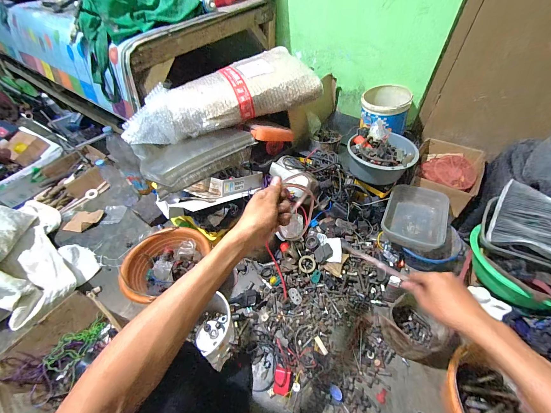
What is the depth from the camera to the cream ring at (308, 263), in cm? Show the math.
Edges: (306, 255), (306, 273)
Physical size parallel to the image plane: about 6.3 cm
Size in the image = 273 - 255 = 18 px
Focal length: about 240 px
Depth = focal length * physical size / size in the image = 240 * 6.3 / 18 = 84.0 cm
